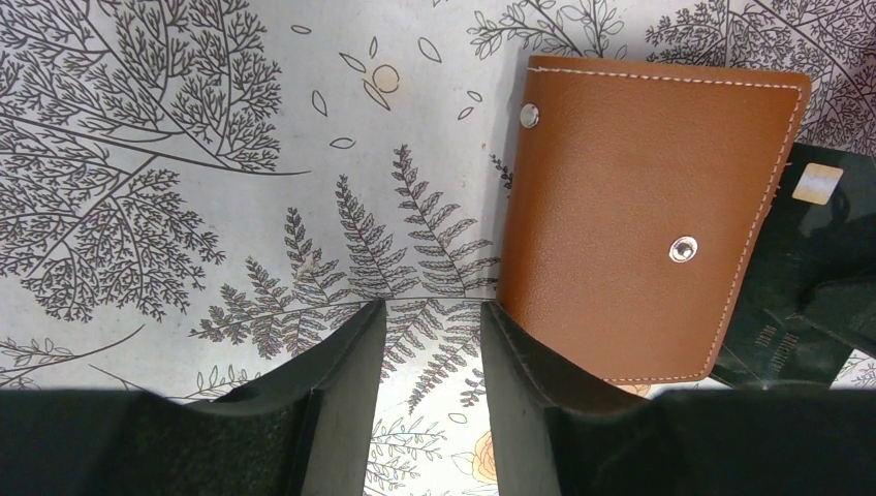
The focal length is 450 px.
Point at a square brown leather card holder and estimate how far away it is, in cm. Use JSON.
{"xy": [655, 142], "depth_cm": 12.2}
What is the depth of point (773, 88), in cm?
11.9
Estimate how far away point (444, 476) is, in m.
0.191
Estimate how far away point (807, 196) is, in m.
0.132
